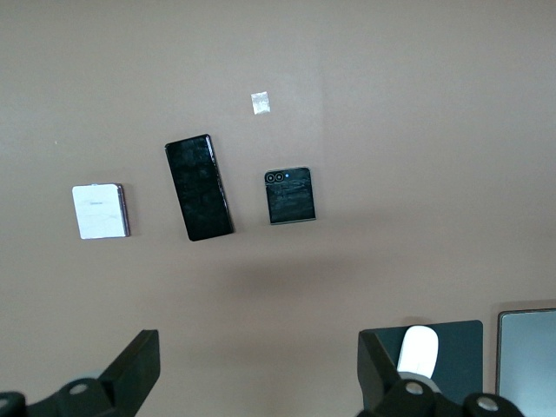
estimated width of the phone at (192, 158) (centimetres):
7
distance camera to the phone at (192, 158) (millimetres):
514
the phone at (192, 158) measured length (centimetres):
16
